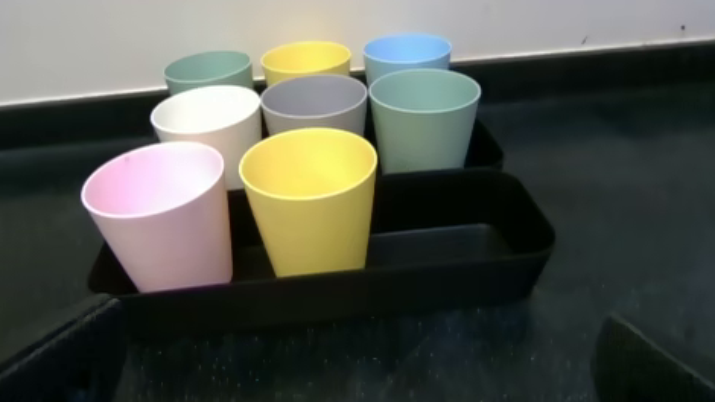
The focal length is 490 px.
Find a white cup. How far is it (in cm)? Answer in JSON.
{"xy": [210, 114], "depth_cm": 36.2}
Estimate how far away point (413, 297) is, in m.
0.273
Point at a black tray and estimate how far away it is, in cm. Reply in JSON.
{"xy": [463, 274], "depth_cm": 26.4}
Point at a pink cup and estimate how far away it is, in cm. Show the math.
Location: (152, 197)
Opposite edges: (148, 146), (165, 288)
Size in pixels = √((165 - 148)² + (288 - 146)²) = 143 px
True size ≈ 8.3 cm
Distance from the camera = focal length × true size / size in pixels = 490 × 8.3 / 143 = 28.4 cm
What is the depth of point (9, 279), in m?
0.341
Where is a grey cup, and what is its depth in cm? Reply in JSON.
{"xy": [318, 99], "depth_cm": 36.9}
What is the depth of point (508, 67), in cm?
47.0
